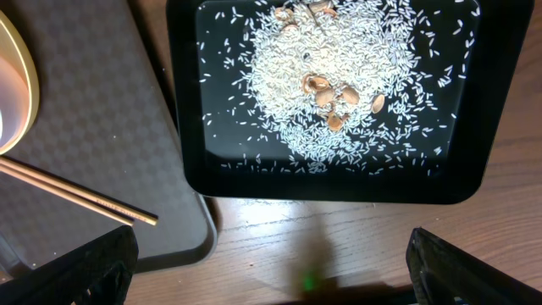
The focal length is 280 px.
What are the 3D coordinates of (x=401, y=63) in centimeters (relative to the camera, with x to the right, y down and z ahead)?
(12.0, -7.9, 24.6)

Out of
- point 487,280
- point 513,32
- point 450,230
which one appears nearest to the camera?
point 487,280

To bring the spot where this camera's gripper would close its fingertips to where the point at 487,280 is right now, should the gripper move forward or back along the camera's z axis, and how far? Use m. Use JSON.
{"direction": "back", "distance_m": 0.032}

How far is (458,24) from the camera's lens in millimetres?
234

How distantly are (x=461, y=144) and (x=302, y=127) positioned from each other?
15.3 centimetres

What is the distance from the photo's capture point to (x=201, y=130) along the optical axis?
0.928ft

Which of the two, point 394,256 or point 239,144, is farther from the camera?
point 394,256

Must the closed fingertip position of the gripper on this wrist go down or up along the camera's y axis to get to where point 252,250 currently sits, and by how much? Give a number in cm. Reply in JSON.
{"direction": "down", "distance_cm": 8.6}

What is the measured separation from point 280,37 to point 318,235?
0.219 metres

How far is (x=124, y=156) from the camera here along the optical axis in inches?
11.91

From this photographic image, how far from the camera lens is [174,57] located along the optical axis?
0.236 meters

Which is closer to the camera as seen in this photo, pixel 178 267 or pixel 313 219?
pixel 313 219

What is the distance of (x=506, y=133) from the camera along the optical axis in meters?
0.265

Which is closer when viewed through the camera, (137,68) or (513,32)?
(513,32)

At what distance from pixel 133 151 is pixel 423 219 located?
0.329 meters

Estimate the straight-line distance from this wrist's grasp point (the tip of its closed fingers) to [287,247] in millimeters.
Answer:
249

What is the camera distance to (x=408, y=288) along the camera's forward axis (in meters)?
0.327

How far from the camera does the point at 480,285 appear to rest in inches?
2.44

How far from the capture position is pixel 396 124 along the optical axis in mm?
266

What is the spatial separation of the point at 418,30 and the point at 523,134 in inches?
5.90

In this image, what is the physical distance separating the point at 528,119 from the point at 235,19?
292 mm

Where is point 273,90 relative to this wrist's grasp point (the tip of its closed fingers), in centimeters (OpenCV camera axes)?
(0.5, -9.3, 16.7)

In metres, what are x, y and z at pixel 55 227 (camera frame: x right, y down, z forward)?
(-0.268, 0.096, 0.343)

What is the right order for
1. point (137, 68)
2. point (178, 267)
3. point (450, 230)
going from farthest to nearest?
point (178, 267), point (450, 230), point (137, 68)

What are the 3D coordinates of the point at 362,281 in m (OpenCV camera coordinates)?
(0.116, 0.162, 0.339)

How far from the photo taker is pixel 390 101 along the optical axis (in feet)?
0.851

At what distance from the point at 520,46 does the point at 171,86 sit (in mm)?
301
